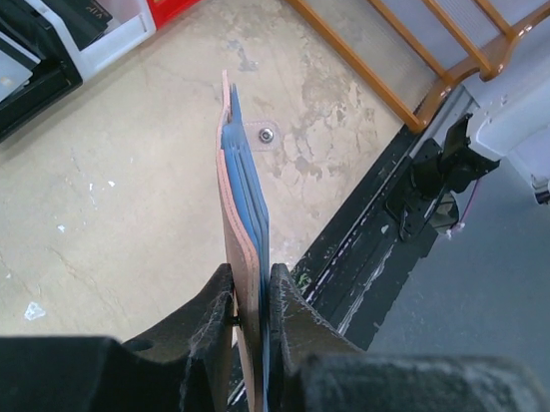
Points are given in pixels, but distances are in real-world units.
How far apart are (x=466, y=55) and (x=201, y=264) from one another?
2.100 feet

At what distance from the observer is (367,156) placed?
64.1 centimetres

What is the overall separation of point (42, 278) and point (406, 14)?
0.750m

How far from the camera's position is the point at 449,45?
2.432 feet

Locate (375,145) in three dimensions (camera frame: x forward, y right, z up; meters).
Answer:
(0.655, 0.170, 0.103)

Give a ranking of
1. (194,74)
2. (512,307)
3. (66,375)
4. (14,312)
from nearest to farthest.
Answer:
(66,375) < (14,312) < (194,74) < (512,307)

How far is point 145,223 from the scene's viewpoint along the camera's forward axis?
44.5 cm

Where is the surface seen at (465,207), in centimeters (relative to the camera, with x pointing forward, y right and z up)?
(70.8, 35.1, -0.4)

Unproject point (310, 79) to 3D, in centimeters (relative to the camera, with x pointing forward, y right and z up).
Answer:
(62.9, 5.8, 20.5)

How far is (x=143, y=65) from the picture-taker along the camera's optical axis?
501 millimetres

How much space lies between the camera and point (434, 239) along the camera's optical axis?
2.113 ft

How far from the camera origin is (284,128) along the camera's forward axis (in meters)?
0.577

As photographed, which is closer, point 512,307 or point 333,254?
point 333,254

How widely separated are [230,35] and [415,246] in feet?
1.432

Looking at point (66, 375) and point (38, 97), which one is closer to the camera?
point (66, 375)

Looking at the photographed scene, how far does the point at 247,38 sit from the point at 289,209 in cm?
27.4

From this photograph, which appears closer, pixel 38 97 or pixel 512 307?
pixel 38 97

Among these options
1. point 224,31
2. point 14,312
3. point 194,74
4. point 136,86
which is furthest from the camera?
point 224,31

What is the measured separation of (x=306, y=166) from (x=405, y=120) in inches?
9.50

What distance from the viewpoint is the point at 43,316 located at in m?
0.375

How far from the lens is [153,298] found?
1.397ft

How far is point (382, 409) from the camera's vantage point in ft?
0.116

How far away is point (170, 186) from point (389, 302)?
1.151 ft
